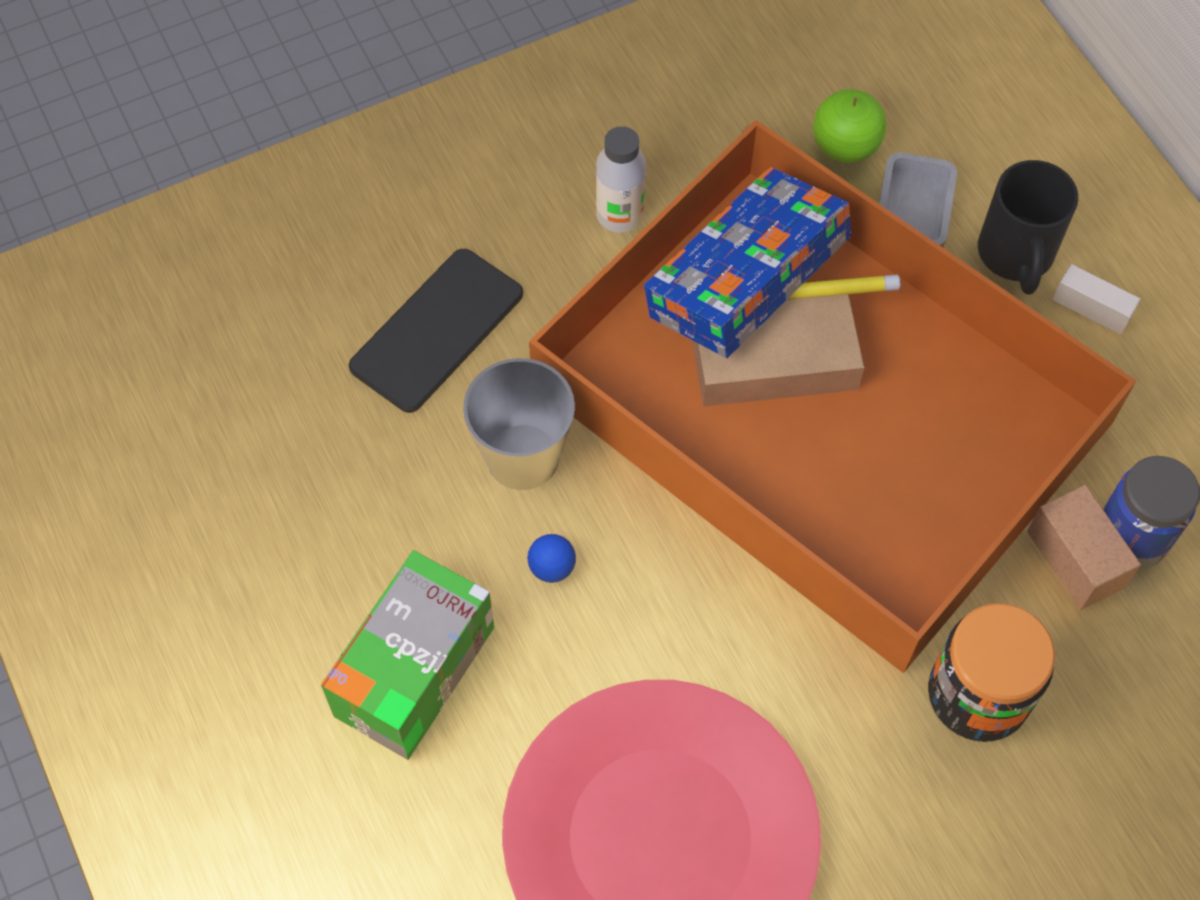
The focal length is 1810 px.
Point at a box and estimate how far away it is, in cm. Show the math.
Position in the image: (787, 355)
Endpoints: (695, 358), (857, 341)
Size in the image = √((857 − 695)² + (358 − 341)²) = 163 px
True size ≈ 13.9 cm
Distance = focal length × true size ÷ size in the image = 1810 × 13.9 ÷ 163 = 154.3 cm
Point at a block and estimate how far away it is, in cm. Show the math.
Position in the image: (1096, 299)
Endpoints: (1061, 281), (1131, 316)
Size in the image = √((1131 − 1061)² + (316 − 281)²) = 78 px
True size ≈ 6.7 cm
Distance = focal length × true size ÷ size in the image = 1810 × 6.7 ÷ 78 = 155.5 cm
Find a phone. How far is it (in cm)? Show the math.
Position in the image: (435, 330)
Endpoints: (377, 392), (494, 266)
Size in the image = √((494 − 377)² + (392 − 266)²) = 172 px
True size ≈ 15.8 cm
Distance = focal length × true size ÷ size in the image = 1810 × 15.8 ÷ 172 = 166.3 cm
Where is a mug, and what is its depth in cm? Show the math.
Position in the image: (1031, 203)
Endpoints: (989, 207), (1062, 238)
Size in the image = √((1062 − 989)² + (238 − 207)²) = 79 px
True size ≈ 6.8 cm
Distance = focal length × true size ÷ size in the image = 1810 × 6.8 ÷ 79 = 155.8 cm
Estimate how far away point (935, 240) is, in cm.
160.3
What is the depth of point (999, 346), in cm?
157.6
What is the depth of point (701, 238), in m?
1.533
